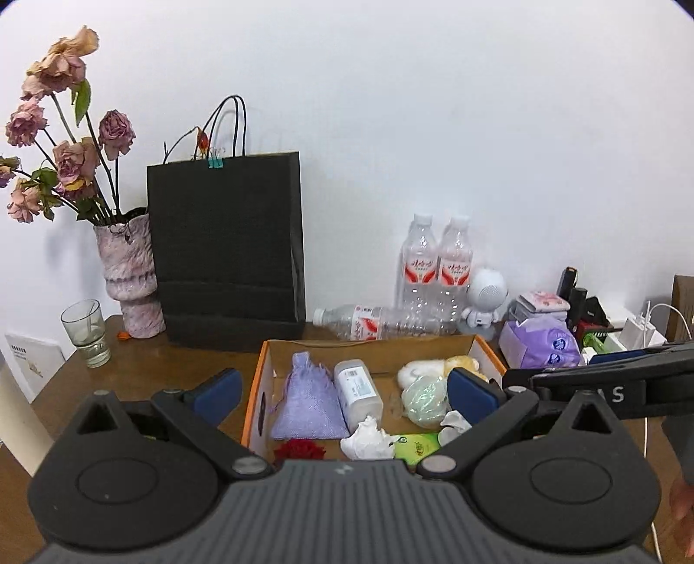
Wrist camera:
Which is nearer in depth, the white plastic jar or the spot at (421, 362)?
the white plastic jar
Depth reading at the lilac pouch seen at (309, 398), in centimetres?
~38.6 centimetres
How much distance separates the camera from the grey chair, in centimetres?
This image doesn't seem to have a grey chair in it.
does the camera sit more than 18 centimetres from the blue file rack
No blue file rack in view, so I can't say.
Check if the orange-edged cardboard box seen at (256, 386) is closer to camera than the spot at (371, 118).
yes
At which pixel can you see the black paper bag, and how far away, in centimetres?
(226, 247), 46.4 centimetres
